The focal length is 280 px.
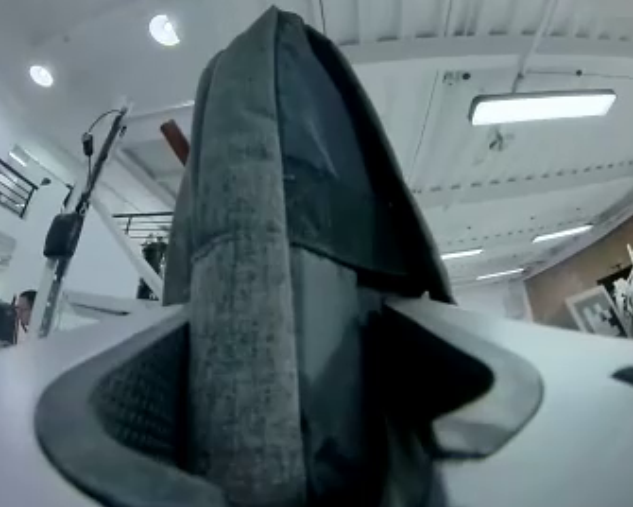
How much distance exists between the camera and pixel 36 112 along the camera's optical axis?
2.092 m

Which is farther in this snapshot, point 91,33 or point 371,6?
point 91,33

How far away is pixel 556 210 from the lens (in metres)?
3.435

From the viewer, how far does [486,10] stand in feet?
3.471

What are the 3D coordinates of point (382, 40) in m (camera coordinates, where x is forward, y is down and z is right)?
(1.275, -1.155, 0.396)

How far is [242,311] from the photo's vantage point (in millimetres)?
85

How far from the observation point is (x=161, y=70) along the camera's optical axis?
1.771m

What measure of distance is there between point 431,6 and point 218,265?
5.621 ft

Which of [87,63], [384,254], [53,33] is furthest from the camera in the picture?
[87,63]

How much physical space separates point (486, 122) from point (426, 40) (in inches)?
24.25

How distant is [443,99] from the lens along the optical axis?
170.8cm

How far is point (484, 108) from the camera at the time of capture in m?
1.369

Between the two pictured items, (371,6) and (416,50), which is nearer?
(371,6)

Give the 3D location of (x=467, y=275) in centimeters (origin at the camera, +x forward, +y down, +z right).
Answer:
(538.1, 52.2, 291.7)

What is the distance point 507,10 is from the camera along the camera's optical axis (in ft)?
3.415

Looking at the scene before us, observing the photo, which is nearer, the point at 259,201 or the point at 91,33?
the point at 259,201

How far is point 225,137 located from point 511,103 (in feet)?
6.102

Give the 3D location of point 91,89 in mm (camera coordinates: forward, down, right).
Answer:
(1877, -1385, -2102)

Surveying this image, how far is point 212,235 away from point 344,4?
1.575 metres

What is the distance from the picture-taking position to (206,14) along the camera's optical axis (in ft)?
3.082

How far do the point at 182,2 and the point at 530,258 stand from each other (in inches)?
254.55

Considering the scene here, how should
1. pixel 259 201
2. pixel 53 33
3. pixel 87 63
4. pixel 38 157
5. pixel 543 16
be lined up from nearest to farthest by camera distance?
pixel 259 201 → pixel 543 16 → pixel 53 33 → pixel 87 63 → pixel 38 157

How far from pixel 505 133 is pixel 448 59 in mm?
734
